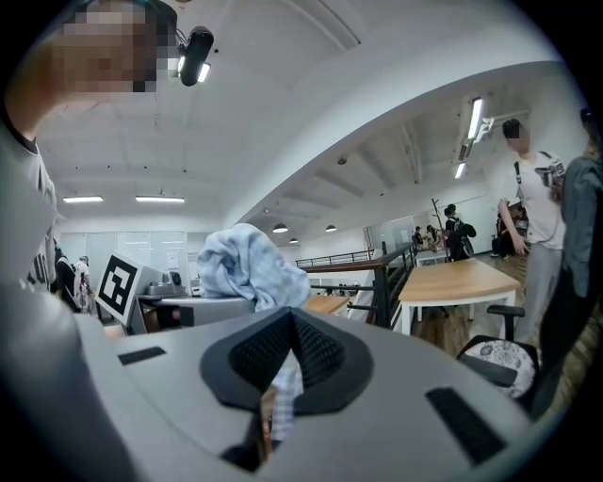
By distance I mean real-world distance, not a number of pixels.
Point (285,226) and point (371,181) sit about 3.71 m from each other.
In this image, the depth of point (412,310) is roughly 1.54 m.
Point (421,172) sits 3.85 m from the camera.
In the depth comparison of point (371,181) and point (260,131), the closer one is point (260,131).
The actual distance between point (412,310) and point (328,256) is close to 5.43 m.
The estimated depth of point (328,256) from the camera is 6.96 m.
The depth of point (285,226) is 4.52 m.
